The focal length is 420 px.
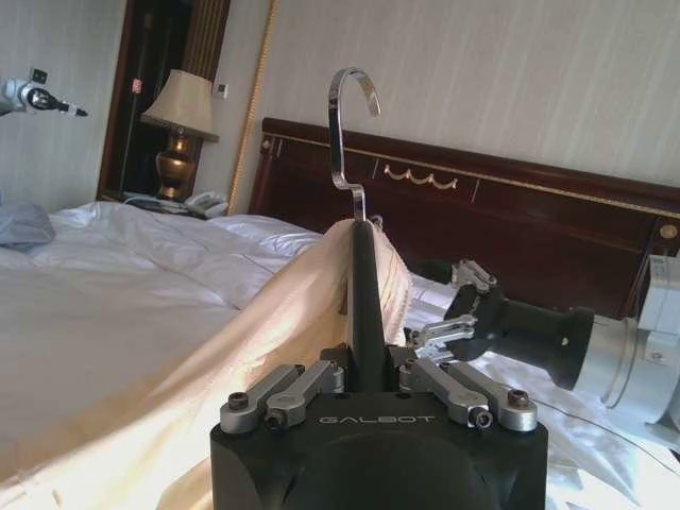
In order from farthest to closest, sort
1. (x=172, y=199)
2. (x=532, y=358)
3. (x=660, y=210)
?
(x=172, y=199) → (x=660, y=210) → (x=532, y=358)

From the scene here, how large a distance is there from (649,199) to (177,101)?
2.240 metres

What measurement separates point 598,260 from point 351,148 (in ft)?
3.816

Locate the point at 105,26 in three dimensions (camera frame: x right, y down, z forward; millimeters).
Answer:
(-1769, -1755, 3092)

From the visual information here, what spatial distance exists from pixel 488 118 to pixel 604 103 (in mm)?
412

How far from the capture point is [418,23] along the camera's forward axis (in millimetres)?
1893

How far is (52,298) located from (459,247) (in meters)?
1.427

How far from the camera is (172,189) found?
2475 mm

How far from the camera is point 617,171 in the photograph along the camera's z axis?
1.496m

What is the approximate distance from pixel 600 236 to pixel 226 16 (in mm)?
2422

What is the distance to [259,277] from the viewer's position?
41.51 inches

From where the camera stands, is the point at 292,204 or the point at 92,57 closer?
the point at 292,204

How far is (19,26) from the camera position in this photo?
2718mm

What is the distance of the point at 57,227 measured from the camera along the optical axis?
131.7cm

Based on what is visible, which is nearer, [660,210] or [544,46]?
[660,210]

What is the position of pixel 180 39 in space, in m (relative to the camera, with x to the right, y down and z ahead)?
(-1.324, -1.803, 3.381)

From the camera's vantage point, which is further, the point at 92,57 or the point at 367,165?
the point at 92,57

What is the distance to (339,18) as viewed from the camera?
6.946 feet

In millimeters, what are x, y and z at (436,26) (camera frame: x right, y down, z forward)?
(417, -1045, 1848)

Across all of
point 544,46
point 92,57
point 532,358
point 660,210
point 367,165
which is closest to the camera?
point 532,358

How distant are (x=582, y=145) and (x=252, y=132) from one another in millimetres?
1712

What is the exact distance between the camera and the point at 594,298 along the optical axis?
1.485 meters

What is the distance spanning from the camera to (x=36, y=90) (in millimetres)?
1326
